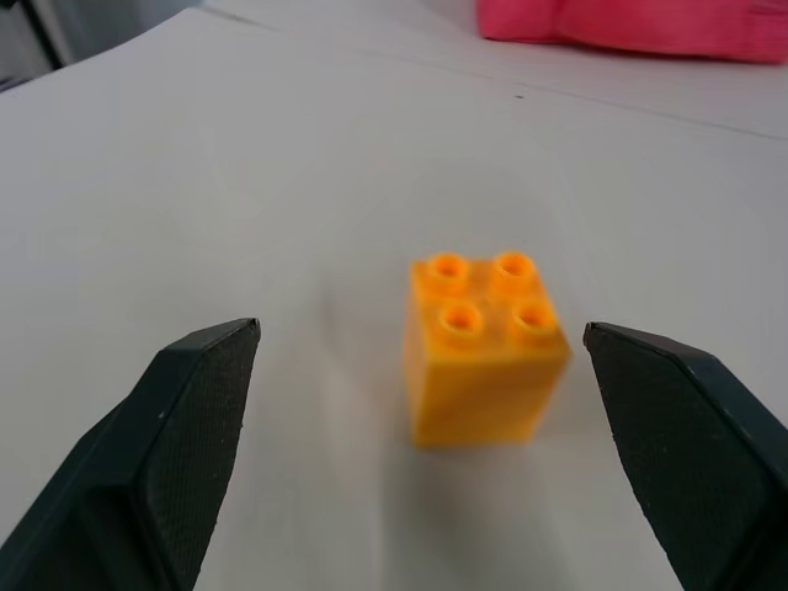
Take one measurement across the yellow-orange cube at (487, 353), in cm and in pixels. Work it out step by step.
Physical size ≈ 4.5 cm
Opposite edges: (483, 259), (491, 443)
Size in pixels = sqrt((491 - 483)^2 + (443 - 259)^2) = 184 px
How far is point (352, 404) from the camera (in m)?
0.124
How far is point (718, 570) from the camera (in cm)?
6.3
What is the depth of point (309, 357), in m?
0.132
